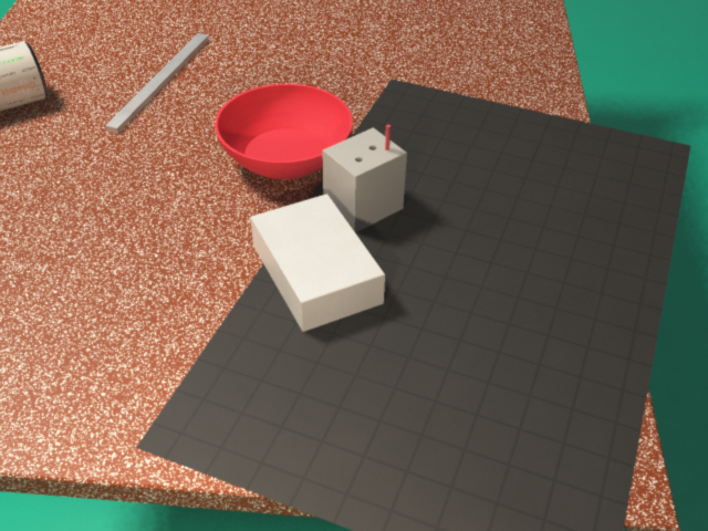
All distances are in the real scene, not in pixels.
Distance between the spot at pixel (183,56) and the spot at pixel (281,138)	243 millimetres
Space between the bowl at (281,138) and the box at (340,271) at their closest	51 millimetres
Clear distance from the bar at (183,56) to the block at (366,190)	293 millimetres
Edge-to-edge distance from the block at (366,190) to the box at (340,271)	14 millimetres
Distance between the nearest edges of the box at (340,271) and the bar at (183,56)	276 millimetres
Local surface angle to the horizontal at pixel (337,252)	0°
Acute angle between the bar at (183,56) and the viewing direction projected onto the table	19°
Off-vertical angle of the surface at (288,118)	43°
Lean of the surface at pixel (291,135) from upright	90°
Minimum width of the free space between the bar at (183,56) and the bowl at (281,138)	142 millimetres
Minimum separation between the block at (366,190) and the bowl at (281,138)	20 millimetres
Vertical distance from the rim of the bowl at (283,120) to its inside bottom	45 millimetres
